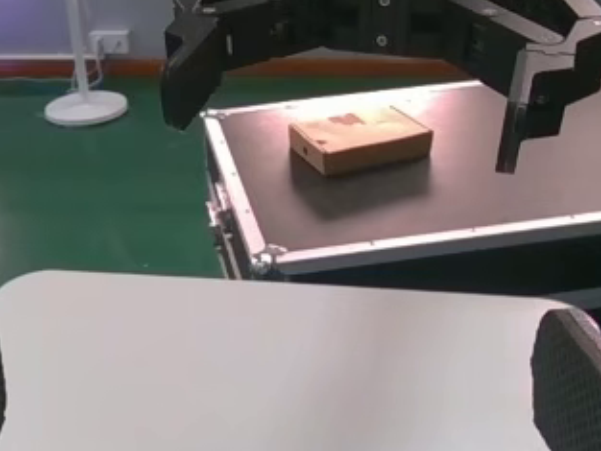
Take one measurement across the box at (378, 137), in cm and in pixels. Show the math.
True span: about 27.6 cm
Opposite edges: (295, 151), (429, 130)
Span in pixels = sqrt((429 - 295)^2 + (151 - 130)^2) = 136 px
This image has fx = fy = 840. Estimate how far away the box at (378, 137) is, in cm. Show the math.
Depth = focal length * true span / span in pixels = 840 * 27.6 / 136 = 170.5 cm
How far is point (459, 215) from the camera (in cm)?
148.4
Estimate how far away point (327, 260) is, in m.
1.386
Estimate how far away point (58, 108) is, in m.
3.463
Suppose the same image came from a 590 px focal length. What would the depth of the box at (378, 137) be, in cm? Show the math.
Depth = focal length * true span / span in pixels = 590 * 27.6 / 136 = 119.7 cm
